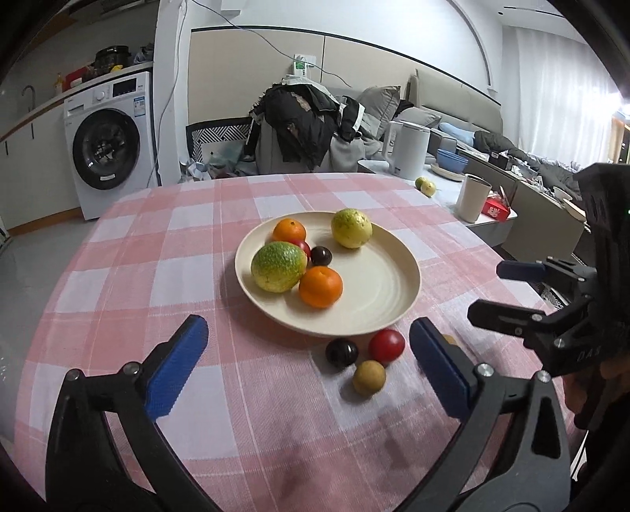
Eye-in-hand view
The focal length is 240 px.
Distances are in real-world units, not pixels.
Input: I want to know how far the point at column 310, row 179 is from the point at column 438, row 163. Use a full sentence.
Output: The segment joining the point at column 310, row 179 and the point at column 438, row 163 has a length of 107.9 cm.
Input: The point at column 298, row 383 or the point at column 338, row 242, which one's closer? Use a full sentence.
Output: The point at column 338, row 242 and the point at column 298, row 383 differ in depth, and the closer of them is the point at column 298, row 383.
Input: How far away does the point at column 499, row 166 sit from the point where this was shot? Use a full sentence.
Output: From the lens, the point at column 499, row 166 is about 114.5 cm away.
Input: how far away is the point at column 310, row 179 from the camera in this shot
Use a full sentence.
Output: The point at column 310, row 179 lies at roughly 62.0 cm from the camera.
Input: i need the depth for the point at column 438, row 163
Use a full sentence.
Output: Measured from the camera, the point at column 438, row 163 is 127.4 cm away.
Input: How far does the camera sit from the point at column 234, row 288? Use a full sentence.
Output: The point at column 234, row 288 has a depth from the camera of 28.8 cm.
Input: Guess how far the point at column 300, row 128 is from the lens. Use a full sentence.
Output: The estimated depth of the point at column 300, row 128 from the camera is 123.9 cm.
